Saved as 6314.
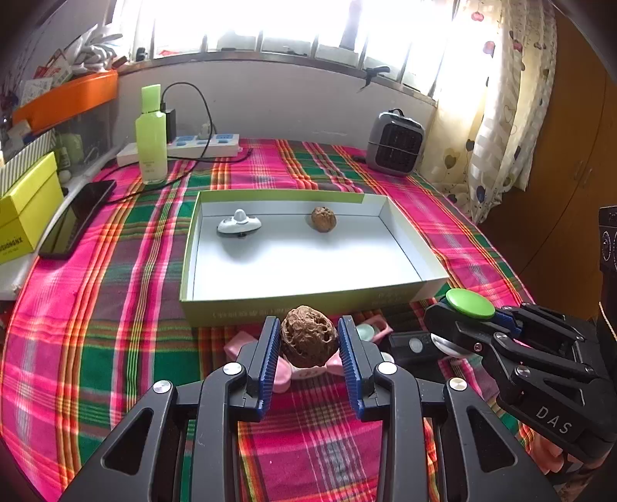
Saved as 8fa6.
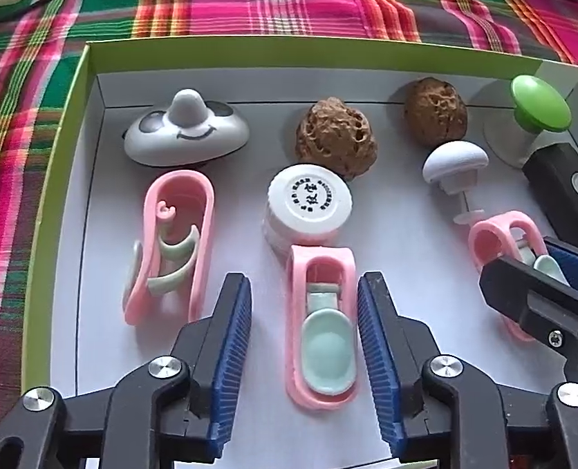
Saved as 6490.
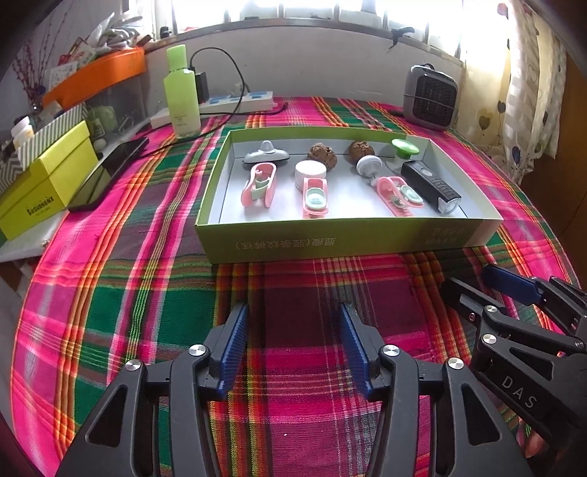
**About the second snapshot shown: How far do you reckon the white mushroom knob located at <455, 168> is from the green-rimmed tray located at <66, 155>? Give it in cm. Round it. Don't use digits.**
thirteen centimetres

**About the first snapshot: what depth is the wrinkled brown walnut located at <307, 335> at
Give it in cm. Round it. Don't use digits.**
ten centimetres

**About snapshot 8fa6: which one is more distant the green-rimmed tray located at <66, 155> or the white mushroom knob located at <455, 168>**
the white mushroom knob

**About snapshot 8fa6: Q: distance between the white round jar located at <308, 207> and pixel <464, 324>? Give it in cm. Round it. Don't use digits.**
seven centimetres

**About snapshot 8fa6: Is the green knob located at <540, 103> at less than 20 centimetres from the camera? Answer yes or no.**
yes

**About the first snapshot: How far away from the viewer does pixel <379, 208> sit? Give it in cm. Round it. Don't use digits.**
thirty-one centimetres

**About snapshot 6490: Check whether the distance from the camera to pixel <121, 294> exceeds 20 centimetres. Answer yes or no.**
no

